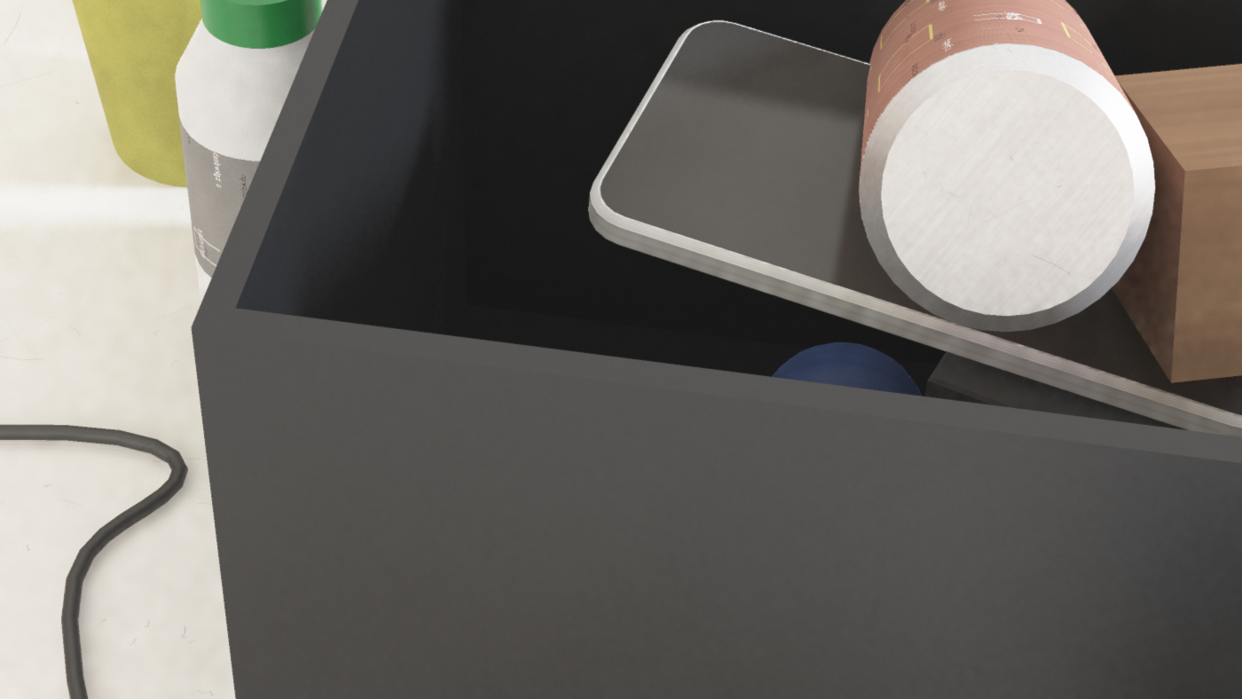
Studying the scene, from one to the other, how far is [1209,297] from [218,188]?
27.0 centimetres

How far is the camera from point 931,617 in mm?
444

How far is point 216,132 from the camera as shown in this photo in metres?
0.625

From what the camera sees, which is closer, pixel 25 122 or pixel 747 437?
pixel 747 437

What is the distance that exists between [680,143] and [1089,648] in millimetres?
156

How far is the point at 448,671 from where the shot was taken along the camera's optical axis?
0.475 metres

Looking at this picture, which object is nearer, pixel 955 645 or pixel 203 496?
pixel 955 645

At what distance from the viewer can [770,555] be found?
440 mm

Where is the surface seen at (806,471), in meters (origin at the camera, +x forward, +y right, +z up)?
(0.424, 0.031, -0.021)

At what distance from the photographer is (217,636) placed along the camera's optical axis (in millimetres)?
594

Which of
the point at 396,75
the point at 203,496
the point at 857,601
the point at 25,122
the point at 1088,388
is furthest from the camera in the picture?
the point at 25,122

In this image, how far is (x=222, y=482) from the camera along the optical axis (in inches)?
17.66

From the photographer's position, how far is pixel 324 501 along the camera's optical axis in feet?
1.470

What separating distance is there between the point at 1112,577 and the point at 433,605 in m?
0.124

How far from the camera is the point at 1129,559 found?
1.399 ft

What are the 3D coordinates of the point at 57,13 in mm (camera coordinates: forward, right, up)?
(773, -174, 104)

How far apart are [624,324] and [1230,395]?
209 millimetres
